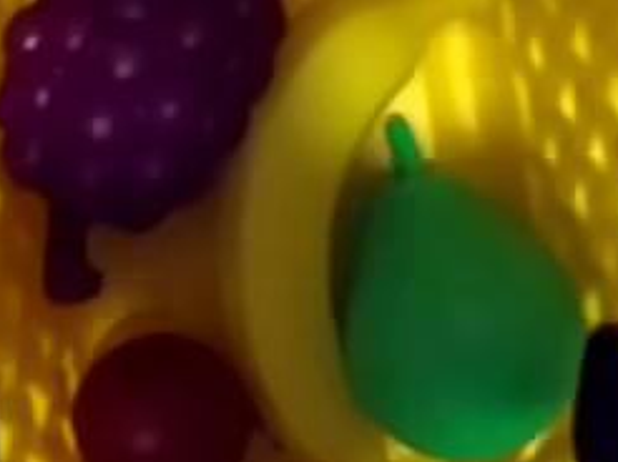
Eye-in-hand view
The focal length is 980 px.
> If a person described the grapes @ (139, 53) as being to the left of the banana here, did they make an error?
no
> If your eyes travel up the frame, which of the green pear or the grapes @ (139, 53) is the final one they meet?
the grapes
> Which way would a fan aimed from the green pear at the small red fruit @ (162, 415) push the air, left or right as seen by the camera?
left
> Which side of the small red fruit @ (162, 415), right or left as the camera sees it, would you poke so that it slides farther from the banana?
right
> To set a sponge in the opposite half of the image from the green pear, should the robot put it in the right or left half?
left
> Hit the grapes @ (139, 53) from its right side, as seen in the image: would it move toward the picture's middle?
no
